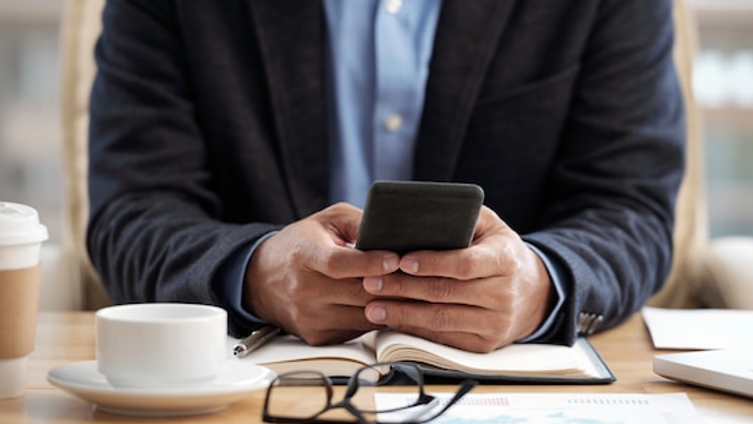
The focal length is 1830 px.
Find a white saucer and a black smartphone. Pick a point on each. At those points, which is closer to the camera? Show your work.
White saucer: at (160, 397), depth ~ 113.5 cm
Black smartphone: at (419, 216), depth ~ 127.1 cm
Comparison: 113.5 < 127.1
Closer to the camera: white saucer
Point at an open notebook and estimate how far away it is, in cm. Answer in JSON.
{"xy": [440, 358], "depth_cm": 129.2}
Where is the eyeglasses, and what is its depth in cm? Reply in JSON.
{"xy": [355, 398], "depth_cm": 120.0}
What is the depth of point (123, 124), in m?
1.67
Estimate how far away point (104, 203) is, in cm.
164.7
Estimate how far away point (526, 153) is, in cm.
174.9
